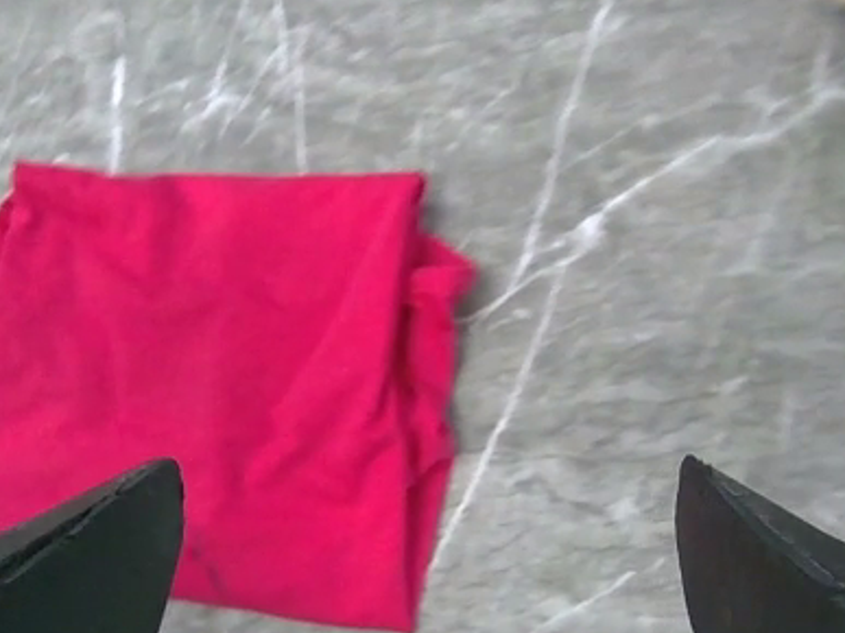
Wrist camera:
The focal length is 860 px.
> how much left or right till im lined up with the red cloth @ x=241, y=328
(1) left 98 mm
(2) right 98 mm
(1) left 98 mm
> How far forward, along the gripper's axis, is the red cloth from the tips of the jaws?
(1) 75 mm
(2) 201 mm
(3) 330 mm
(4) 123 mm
(2) 201 mm
